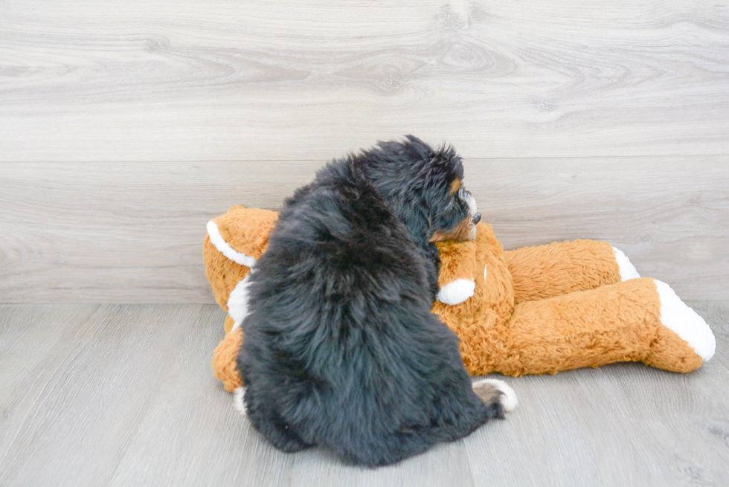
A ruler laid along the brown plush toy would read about 53.0 cm.
